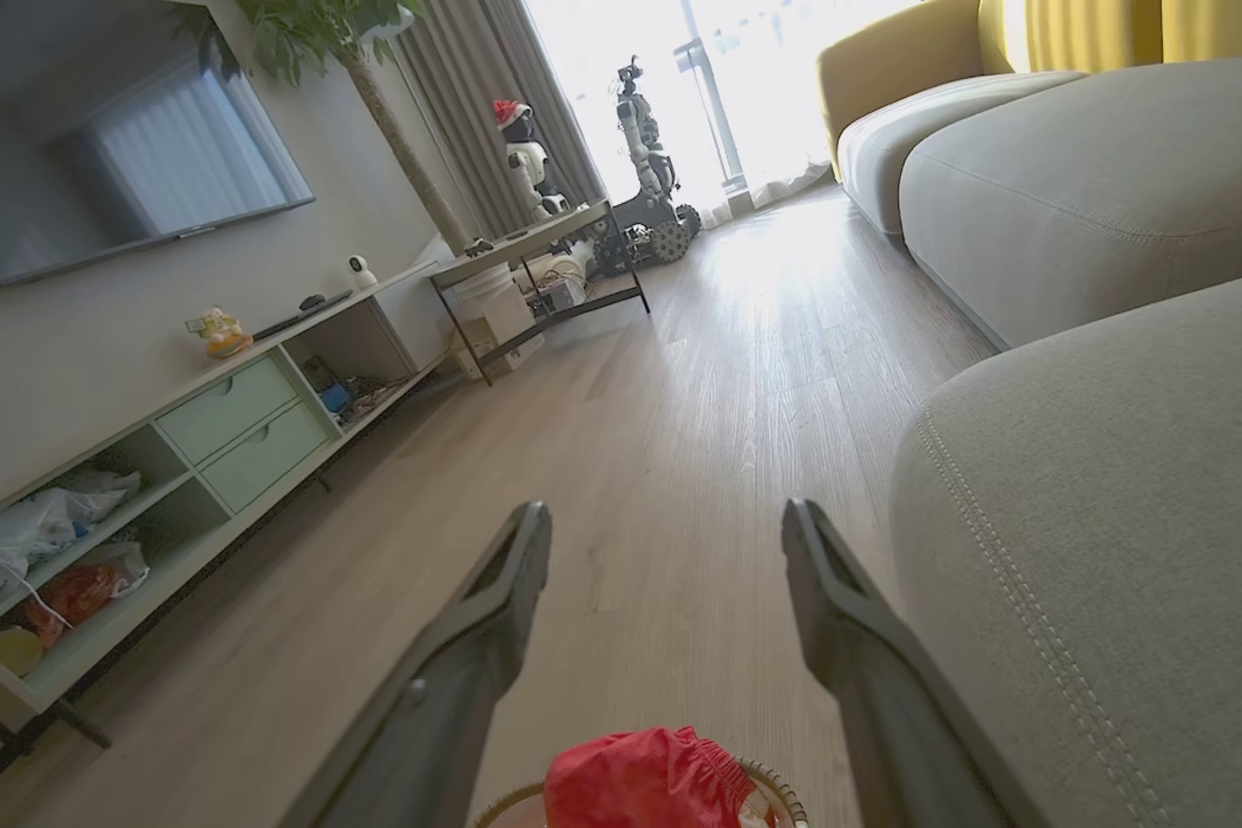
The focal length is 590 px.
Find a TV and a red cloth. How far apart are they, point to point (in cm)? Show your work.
TV: pixel (99, 149), depth ≈ 175.7 cm
Red cloth: pixel (649, 788), depth ≈ 45.1 cm
Offset across the image ≈ 207.2 cm
Depth offset = 175.7 − 45.1 = 130.6 cm
Total distance = √(offset across the image² + depth offset²) = √(207.2² + 130.6²) = 244.9 cm
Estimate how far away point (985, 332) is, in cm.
114.3
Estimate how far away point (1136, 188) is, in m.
0.620
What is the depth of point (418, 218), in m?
3.343
